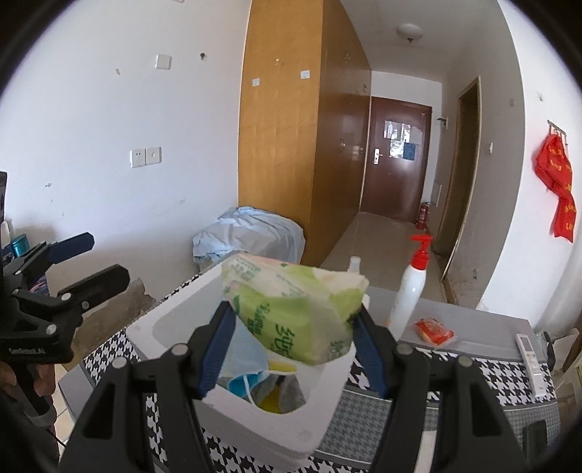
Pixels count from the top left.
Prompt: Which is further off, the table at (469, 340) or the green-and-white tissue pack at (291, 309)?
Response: The table.

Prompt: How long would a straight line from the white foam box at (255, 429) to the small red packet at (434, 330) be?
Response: About 38.1 centimetres.

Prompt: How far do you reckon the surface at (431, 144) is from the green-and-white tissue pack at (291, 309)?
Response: About 383.1 centimetres, straight-line.

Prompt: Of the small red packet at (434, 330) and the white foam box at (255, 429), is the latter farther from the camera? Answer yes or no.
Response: no

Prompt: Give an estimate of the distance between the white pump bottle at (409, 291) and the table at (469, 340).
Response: It's about 22.9 centimetres.

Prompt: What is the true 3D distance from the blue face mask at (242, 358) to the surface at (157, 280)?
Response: 110.7 centimetres

